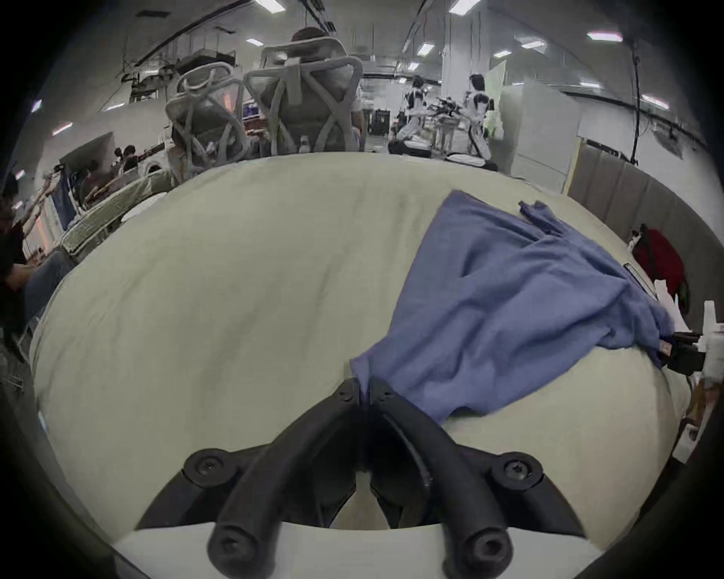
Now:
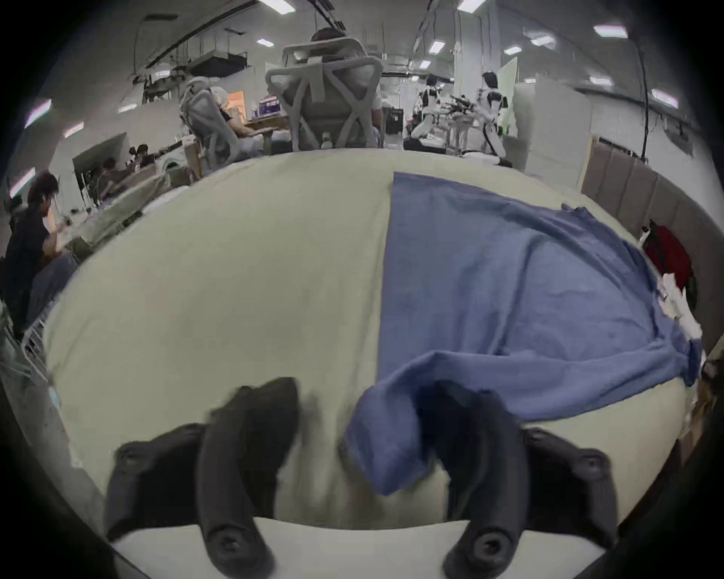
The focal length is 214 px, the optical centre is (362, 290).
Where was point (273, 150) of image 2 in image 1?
[253, 154]
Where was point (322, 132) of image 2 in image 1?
[301, 135]
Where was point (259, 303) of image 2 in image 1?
[197, 352]
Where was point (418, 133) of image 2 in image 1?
[403, 135]
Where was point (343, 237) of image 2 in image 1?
[292, 266]
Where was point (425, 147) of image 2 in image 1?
[410, 150]
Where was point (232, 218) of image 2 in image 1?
[190, 239]
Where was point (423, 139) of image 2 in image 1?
[408, 141]
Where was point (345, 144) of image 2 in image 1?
[324, 148]
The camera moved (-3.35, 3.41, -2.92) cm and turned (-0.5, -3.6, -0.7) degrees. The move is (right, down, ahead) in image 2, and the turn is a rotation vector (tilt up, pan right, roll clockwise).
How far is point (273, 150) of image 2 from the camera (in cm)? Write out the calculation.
Same point in image 1: (253, 154)
Lens distortion: too large to triangulate
Depth by eye ~ 118.6 cm
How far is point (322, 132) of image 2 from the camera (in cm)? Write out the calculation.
Same point in image 1: (301, 135)
Lens distortion: too large to triangulate
Depth by eye ~ 84.7 cm
